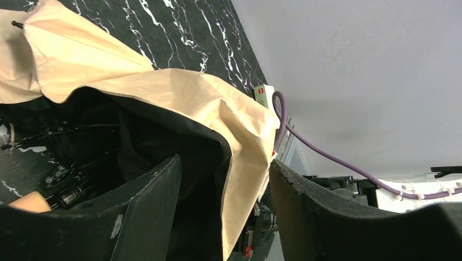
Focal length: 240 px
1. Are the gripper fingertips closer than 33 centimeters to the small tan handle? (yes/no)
Yes
